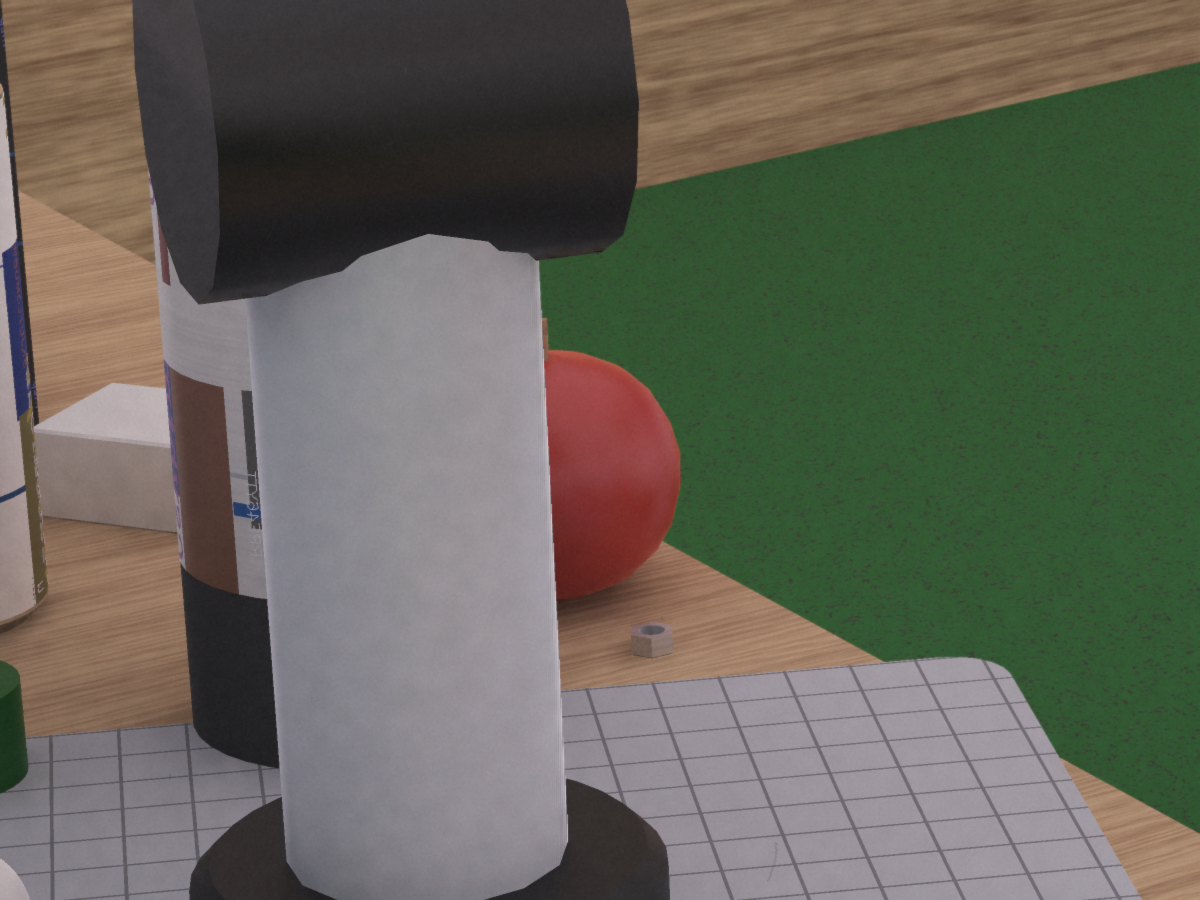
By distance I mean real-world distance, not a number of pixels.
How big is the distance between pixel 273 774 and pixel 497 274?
218mm

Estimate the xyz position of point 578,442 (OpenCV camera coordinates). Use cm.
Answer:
(-0.5, -0.2, 103.7)

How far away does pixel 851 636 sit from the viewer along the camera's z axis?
111.45 inches

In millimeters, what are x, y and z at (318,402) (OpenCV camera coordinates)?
(-50, -8, 788)

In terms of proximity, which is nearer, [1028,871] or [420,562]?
[420,562]

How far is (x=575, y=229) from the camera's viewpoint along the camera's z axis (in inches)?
30.97

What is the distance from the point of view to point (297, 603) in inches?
31.76

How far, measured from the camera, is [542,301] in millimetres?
3574

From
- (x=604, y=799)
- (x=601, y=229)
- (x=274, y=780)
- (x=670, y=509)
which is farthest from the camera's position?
(x=670, y=509)

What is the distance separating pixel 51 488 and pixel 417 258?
380 millimetres

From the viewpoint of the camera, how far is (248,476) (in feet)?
3.128

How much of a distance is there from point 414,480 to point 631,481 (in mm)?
256

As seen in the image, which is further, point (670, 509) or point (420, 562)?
point (670, 509)

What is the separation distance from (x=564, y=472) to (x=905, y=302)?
8.221 ft

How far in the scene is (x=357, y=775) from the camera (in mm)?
810

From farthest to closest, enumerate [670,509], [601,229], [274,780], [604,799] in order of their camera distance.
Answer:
[670,509]
[274,780]
[604,799]
[601,229]

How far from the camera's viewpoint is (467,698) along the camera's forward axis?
0.805m

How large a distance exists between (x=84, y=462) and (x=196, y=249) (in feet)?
1.170

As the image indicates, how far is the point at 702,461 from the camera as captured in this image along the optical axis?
10.415 ft

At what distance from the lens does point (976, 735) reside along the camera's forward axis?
97.4 centimetres

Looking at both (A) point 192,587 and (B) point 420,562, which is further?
(A) point 192,587

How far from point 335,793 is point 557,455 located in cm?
23.4

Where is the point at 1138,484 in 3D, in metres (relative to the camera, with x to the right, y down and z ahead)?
(0.377, 0.024, 3.084)
